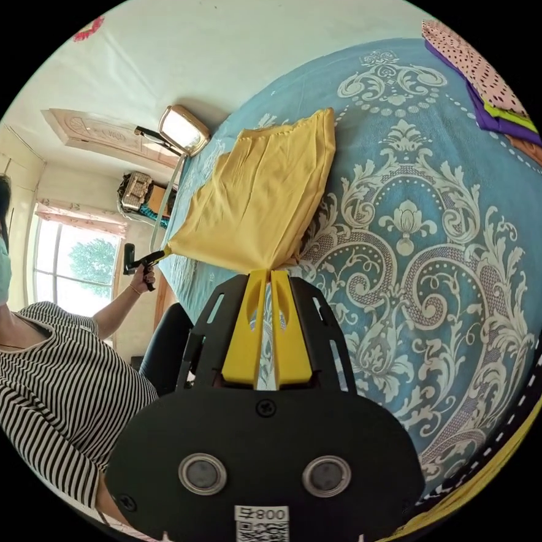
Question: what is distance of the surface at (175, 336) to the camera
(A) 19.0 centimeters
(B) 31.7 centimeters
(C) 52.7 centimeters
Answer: C

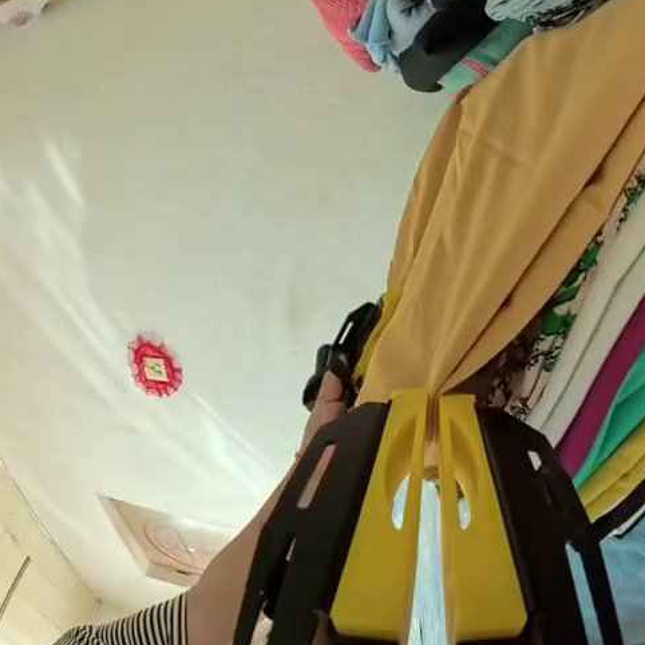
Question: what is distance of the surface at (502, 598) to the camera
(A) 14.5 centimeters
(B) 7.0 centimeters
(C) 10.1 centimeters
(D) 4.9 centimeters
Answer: D

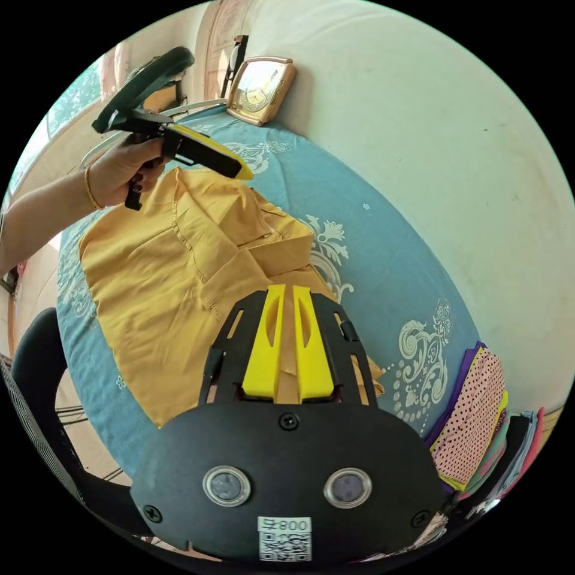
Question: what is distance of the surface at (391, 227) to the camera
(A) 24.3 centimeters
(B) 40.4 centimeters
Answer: B

